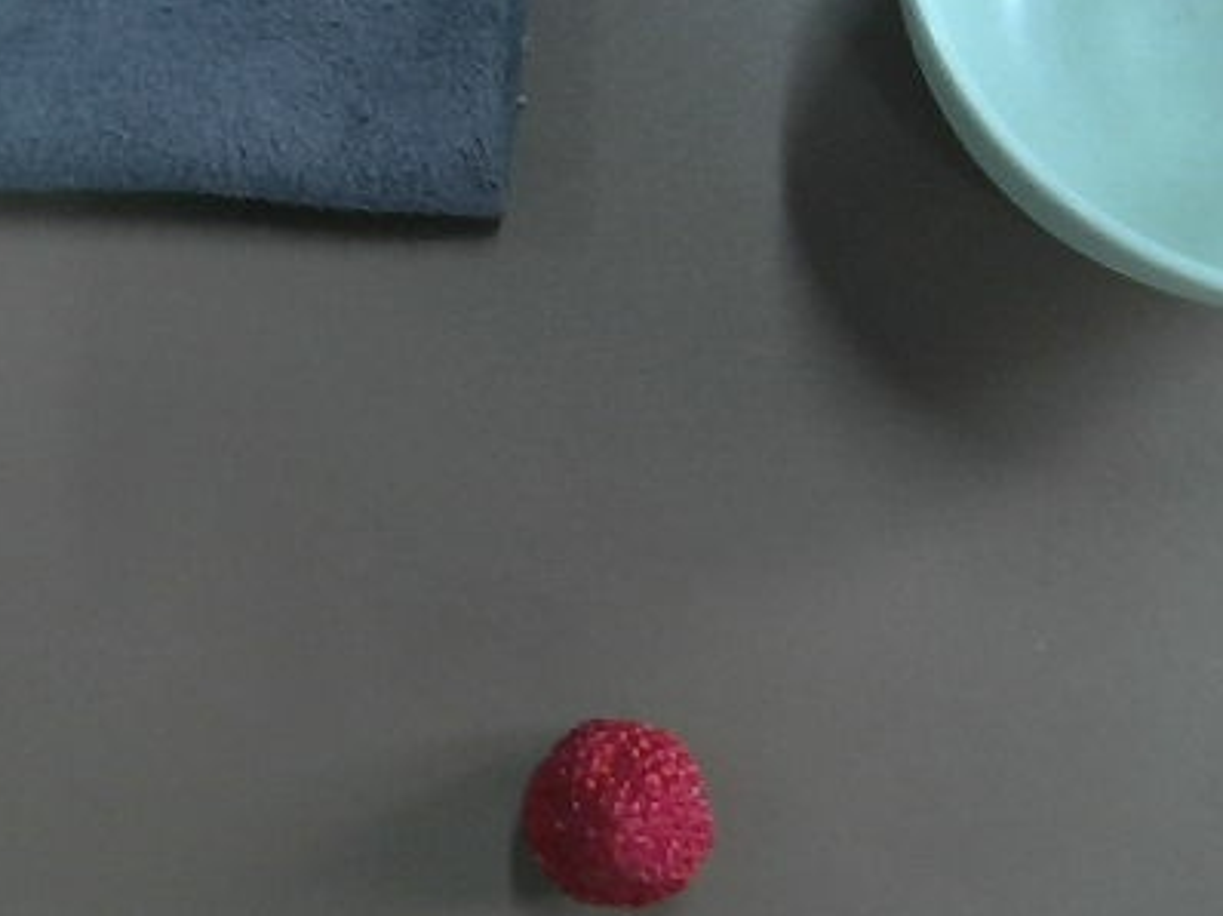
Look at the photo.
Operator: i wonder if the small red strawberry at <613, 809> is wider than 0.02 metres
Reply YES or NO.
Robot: YES.
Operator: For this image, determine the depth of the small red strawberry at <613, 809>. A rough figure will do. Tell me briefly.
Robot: Measured from the camera, the small red strawberry at <613, 809> is 0.23 metres away.
